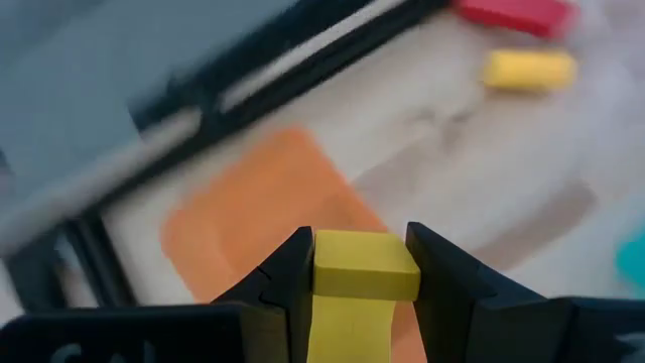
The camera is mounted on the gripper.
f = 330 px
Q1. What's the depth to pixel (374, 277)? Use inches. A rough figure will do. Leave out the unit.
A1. 3

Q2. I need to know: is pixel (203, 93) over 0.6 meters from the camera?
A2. No.

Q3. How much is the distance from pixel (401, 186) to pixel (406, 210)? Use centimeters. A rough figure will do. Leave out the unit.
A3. 2

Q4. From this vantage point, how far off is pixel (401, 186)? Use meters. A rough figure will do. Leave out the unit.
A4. 0.28

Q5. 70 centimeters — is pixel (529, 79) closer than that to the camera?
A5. Yes.

